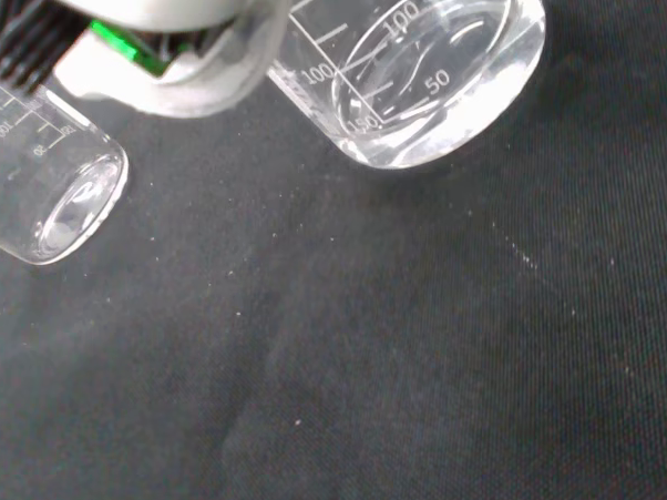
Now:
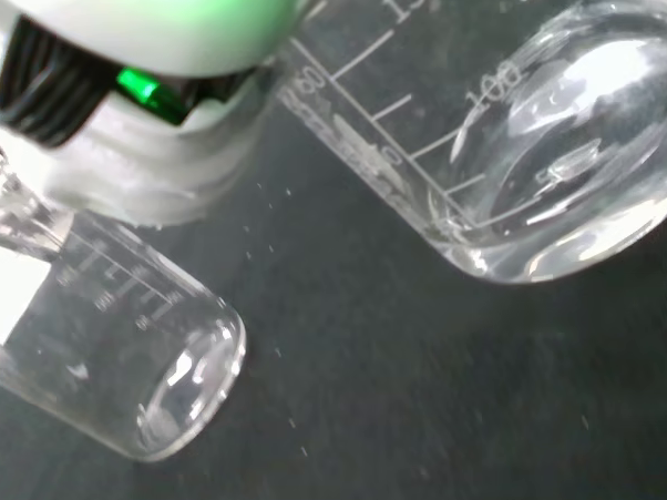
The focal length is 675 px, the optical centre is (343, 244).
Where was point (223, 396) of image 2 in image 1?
[104, 217]
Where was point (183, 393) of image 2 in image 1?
[74, 213]
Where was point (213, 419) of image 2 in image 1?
[94, 234]
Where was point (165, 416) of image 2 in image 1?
[58, 231]
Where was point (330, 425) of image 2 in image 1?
[178, 240]
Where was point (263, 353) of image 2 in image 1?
[140, 184]
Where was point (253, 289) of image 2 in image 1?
[142, 132]
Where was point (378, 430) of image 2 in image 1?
[209, 244]
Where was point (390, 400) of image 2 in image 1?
[221, 224]
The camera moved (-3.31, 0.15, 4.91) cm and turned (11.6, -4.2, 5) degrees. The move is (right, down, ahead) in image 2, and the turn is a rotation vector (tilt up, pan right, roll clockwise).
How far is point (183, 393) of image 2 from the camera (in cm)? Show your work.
Same point in image 1: (74, 213)
Lens distortion: small
Without the rotation = (74, 213) rotated by (-11.6, 4.2, -5) degrees = (131, 371)
Disparity in x = 131 - 183 = -52 px
Pixels from centre = 131 - 343 = -212 px
Depth = (focal length * move right - pixels from centre * move ahead) / disparity = (675 * (-3.31) - (-212) * 4.91) / (-52) = (-2234.25 - (-1040.92)) / (-52) = -1193.33 / (-52) = 22.9 cm
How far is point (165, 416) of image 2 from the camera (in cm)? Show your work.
Same point in image 1: (58, 231)
Lens distortion: small
Without the rotation = (58, 231) rotated by (-11.6, 4.2, -5) degrees = (116, 390)
Disparity in x = 116 - 165 = -49 px
Pixels from centre = 116 - 343 = -227 px
Depth = (focal length * move right - pixels from centre * move ahead) / disparity = (675 * (-3.31) - (-227) * 4.91) / (-49) = (-2234.25 - (-1114.57)) / (-49) = -1119.68 / (-49) = 22.9 cm
